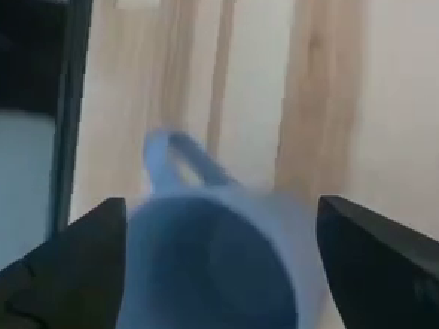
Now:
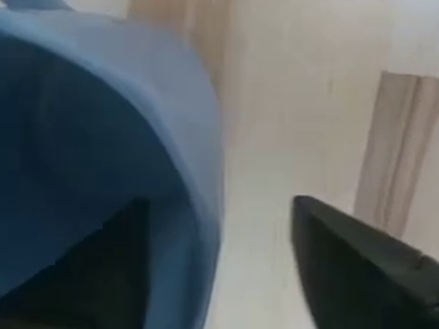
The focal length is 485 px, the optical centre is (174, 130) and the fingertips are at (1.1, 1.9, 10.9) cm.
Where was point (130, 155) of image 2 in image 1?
[262, 278]
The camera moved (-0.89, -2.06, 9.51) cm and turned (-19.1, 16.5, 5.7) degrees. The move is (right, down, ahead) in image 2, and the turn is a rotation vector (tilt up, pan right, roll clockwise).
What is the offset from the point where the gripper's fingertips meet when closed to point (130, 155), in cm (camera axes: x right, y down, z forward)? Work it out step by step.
Match in image 1: (262, 278)
Lens distortion: small
With the camera's turn undone = (262, 278) rotated by (19.1, -16.5, -5.7) degrees = (125, 108)
Disparity in y = 108 − 155 = -47 px
Pixels from centre = 108 − 130 = -22 px
Depth = (focal length × move down − pixels from centre × move ahead) / disparity = (485 × (-2.06) − (-22) × 9.51) / (-47) = (-999.1 − (-209.22)) / (-47) = -789.88 / (-47) = 16.8 cm
Right of the camera = (x − centre x) × depth / focal length = (130 − 174) × 16.8 / 485 = -1.5 cm
Down from the camera = (y − centre y) × depth / focal length = (155 − 130) × 16.8 / 485 = 0.9 cm
From the fingertips = (right, down, depth) − fingertips = (-1.5, 0.9, 16.8) − (1.1, 1.9, 10.9) = (-2.6, -1.0, 5.9) cm
Between the fingers? no
